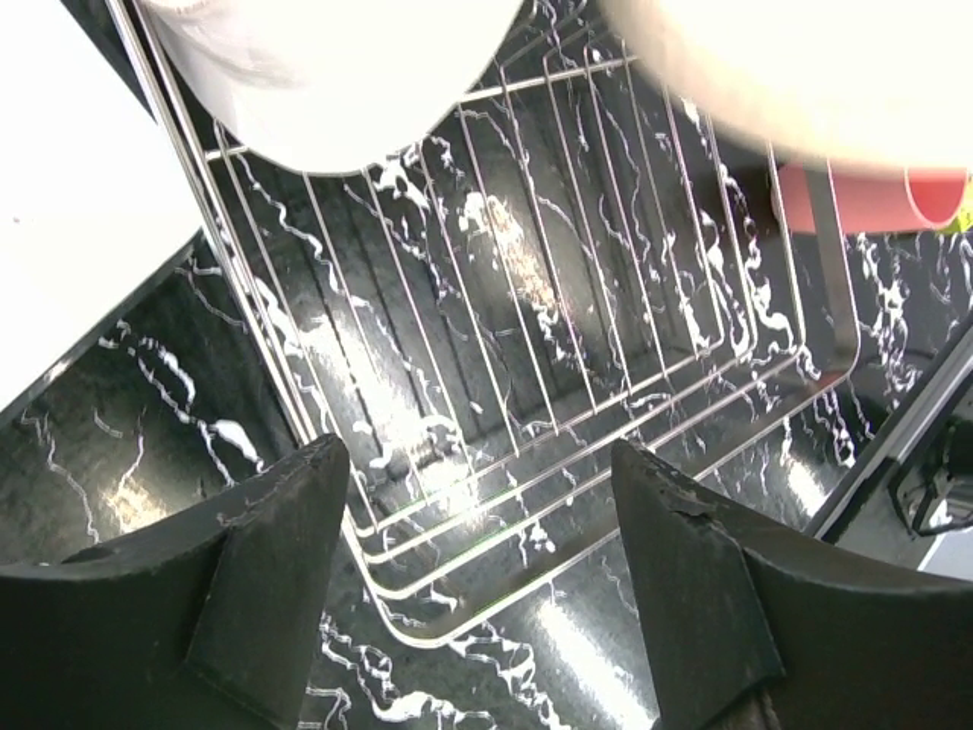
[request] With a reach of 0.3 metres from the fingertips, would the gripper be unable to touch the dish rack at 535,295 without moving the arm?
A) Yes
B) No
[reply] B
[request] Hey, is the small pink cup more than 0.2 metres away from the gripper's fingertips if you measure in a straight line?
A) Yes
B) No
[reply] A
